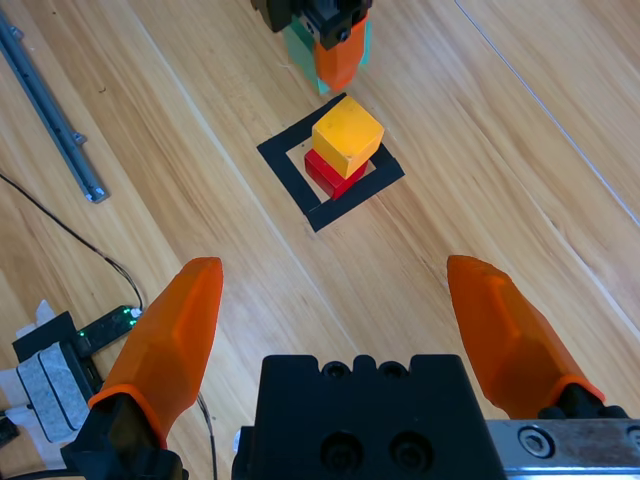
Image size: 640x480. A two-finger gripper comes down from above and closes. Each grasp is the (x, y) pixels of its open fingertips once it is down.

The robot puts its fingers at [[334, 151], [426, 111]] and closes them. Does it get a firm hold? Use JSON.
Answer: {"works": false, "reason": "finger_hits_object"}

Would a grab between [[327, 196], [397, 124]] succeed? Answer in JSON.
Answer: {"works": true}

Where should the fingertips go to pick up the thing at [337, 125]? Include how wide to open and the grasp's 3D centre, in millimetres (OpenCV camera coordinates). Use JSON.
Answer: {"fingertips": [[292, 142], [398, 151]], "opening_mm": 88, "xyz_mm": [22, -84, 325]}

